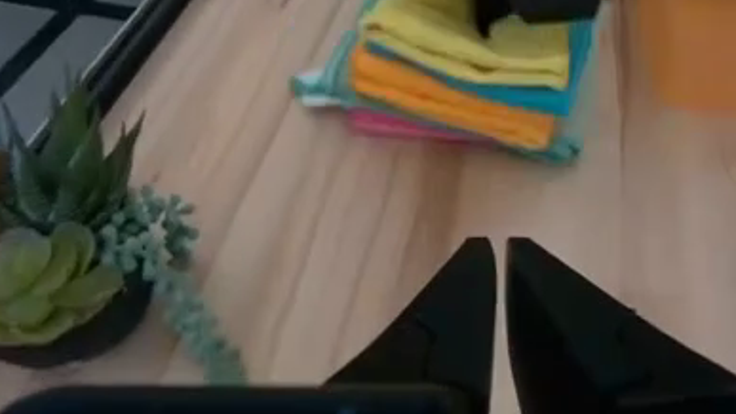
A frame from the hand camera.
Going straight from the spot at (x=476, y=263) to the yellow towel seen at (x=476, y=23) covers 35 cm.
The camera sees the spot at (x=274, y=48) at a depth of 53 cm.
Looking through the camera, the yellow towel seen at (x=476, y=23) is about 41 cm away.
